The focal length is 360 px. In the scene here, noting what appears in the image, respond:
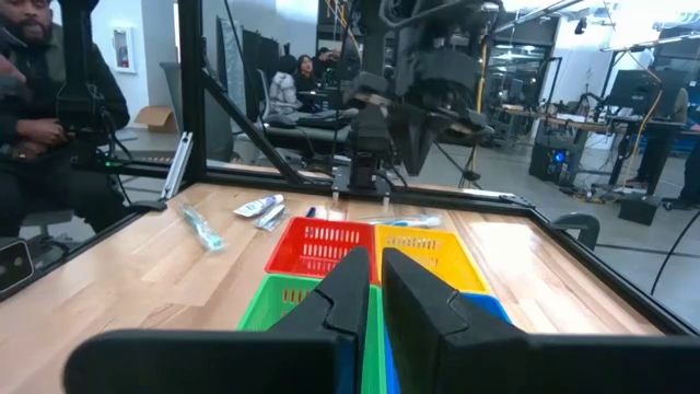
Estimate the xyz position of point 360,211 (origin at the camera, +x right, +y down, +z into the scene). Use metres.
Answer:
(0.022, 0.025, 0.695)

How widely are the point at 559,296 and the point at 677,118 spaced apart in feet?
14.247

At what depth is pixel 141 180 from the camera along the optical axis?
80.4cm

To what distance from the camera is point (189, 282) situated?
1.376 feet

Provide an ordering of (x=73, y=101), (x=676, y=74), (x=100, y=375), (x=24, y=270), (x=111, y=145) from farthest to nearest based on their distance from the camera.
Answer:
(x=676, y=74), (x=111, y=145), (x=73, y=101), (x=24, y=270), (x=100, y=375)

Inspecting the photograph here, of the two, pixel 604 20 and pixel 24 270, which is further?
pixel 604 20

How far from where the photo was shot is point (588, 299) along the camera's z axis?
1.543ft

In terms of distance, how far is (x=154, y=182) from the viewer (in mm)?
790

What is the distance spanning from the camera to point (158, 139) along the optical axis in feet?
12.244

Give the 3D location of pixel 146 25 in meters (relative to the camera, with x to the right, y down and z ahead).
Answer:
(-2.248, -1.920, 3.904)

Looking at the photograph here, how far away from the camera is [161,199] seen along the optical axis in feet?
2.113

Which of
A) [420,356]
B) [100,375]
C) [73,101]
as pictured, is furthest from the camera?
[73,101]

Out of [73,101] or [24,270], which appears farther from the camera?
[73,101]

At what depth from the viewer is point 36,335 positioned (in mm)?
320

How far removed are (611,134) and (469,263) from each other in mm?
4257

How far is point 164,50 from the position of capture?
404.0cm

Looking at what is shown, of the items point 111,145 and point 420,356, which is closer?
point 420,356

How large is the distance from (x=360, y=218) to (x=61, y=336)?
454 mm

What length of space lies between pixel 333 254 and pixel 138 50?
14.816ft

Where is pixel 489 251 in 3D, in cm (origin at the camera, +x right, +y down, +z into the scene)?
(23.1, 8.5, 58.2)

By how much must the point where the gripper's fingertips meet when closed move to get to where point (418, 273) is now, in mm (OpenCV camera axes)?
(6, -1, -25)

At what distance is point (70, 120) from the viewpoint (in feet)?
2.325

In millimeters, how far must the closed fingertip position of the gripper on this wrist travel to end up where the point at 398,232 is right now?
386

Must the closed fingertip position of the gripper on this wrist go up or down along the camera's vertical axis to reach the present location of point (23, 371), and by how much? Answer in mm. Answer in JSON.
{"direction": "down", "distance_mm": 120}

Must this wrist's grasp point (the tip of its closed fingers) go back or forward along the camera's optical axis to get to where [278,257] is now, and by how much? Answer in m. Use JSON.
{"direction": "forward", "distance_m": 0.286}

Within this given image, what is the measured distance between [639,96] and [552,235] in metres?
4.195

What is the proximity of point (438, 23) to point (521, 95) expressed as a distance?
4.790 m
